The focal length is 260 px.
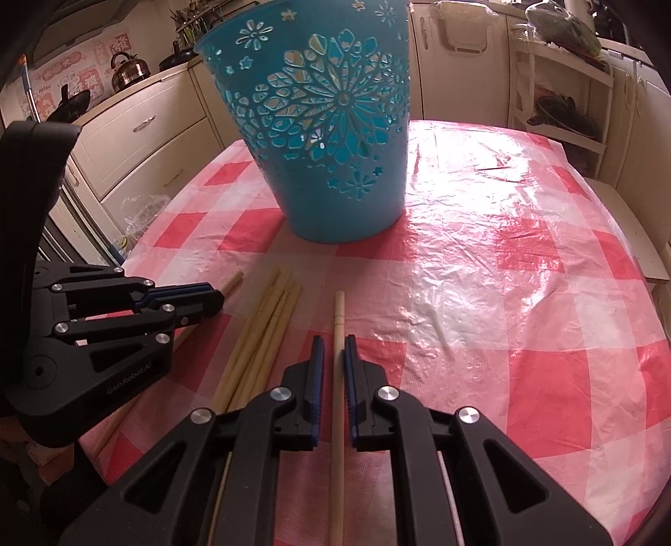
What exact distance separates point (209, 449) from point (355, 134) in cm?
14.5

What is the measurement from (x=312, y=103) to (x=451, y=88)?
1.013 m

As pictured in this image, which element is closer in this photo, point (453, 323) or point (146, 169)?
point (453, 323)

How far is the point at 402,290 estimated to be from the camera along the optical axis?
146mm

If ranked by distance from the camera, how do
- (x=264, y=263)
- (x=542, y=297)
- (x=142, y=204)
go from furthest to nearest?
1. (x=142, y=204)
2. (x=264, y=263)
3. (x=542, y=297)

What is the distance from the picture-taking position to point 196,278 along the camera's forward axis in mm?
190

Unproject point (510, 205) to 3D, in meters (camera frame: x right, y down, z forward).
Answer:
(0.145, -0.063, 0.171)

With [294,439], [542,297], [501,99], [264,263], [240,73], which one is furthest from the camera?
[501,99]

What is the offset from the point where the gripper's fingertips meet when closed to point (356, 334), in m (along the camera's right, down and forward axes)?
(0.010, -0.008, 0.005)

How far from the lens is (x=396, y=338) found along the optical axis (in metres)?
0.128

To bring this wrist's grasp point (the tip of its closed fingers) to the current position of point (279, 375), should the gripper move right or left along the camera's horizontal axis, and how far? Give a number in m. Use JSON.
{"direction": "left", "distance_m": 0.031}

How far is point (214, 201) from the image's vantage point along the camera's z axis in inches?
10.45

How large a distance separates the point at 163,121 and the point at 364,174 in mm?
1308

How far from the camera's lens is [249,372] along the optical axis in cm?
13.1

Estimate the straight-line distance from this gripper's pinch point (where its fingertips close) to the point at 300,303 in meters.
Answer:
0.041

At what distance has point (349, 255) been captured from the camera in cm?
17.2

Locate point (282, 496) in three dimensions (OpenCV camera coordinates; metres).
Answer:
(-0.024, 0.098, 0.086)

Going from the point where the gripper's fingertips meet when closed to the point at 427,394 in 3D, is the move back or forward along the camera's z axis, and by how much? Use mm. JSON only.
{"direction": "back", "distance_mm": 24}

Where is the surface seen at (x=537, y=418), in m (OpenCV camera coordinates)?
(0.095, 0.064, 0.080)

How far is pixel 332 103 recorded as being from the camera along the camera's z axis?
0.101 meters

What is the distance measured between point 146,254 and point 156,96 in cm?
117.2

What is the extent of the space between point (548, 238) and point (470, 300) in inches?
3.70

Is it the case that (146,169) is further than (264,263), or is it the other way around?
(146,169)

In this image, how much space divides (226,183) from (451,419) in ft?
1.068

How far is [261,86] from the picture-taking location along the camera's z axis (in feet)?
0.304

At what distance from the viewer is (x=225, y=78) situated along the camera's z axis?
0.309 ft

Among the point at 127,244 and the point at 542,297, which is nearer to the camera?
the point at 542,297
